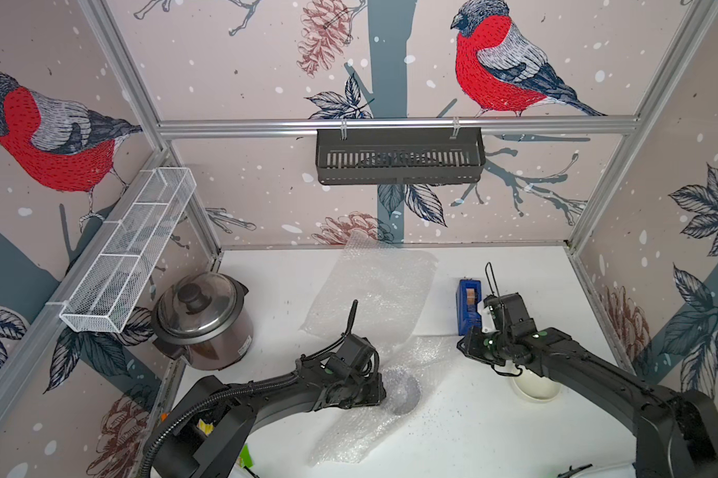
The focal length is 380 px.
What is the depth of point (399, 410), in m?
0.827
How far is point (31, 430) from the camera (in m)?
0.627
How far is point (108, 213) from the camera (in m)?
0.804
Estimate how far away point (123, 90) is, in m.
0.857
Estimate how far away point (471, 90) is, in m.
0.918
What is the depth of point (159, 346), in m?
0.856
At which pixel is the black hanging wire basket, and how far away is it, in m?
(362, 159), 1.083 m
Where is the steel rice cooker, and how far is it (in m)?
(202, 319), 0.856 m
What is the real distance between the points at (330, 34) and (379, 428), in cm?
86.0
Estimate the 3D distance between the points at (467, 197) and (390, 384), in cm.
61.7
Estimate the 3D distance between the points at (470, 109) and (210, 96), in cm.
63.5
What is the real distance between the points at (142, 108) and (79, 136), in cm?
20.0
